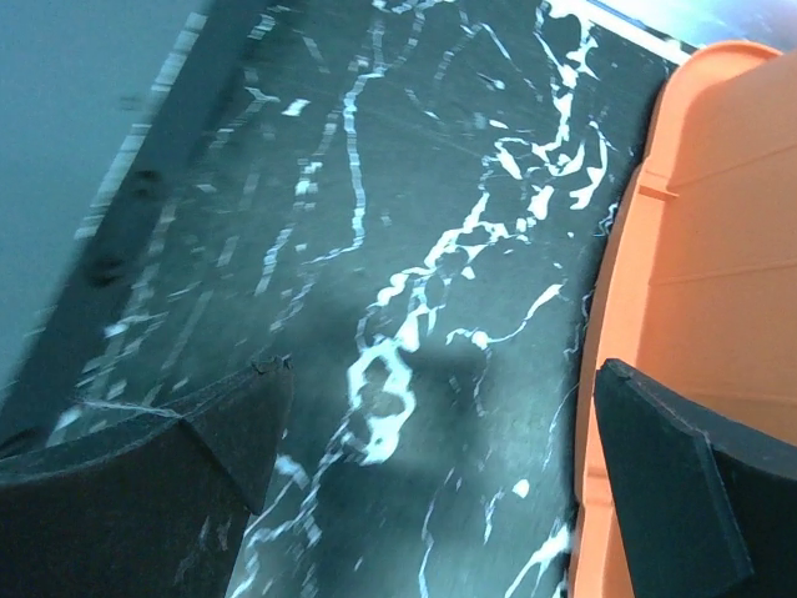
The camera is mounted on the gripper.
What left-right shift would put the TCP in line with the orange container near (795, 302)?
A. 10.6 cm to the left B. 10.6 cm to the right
B.
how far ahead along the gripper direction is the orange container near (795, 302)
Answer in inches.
0.8 in
